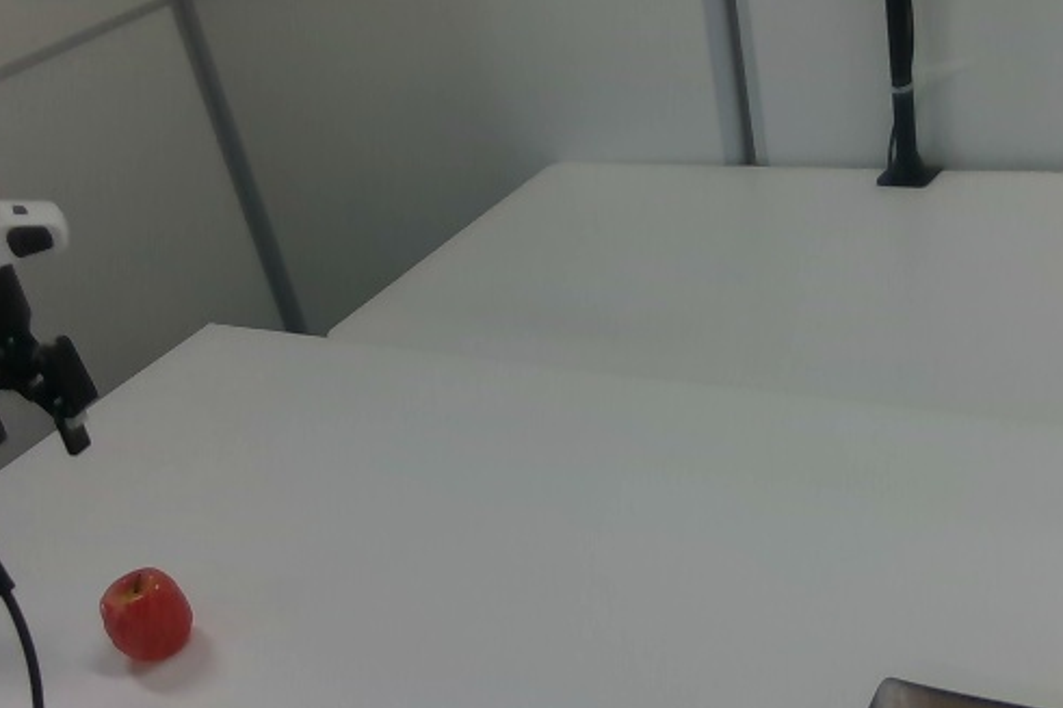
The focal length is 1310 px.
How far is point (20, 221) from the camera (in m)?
1.03
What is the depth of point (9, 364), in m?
1.08
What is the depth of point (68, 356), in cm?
107.6
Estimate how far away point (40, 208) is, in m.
1.06
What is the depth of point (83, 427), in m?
1.11
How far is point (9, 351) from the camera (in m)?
1.07
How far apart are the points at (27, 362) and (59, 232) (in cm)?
11.2
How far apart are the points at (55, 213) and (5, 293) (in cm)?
7.5
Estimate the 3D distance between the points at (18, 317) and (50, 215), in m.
0.09
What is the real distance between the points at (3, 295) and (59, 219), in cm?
7.5
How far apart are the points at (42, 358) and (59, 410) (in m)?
0.05
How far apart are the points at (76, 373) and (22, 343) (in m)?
0.05
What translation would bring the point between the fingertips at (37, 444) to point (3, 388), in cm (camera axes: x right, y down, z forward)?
-1.0, -4.7, -4.3
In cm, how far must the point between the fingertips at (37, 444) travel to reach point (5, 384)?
6.9
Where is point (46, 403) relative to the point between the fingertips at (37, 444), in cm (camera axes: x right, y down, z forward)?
3.1, -3.4, -5.2
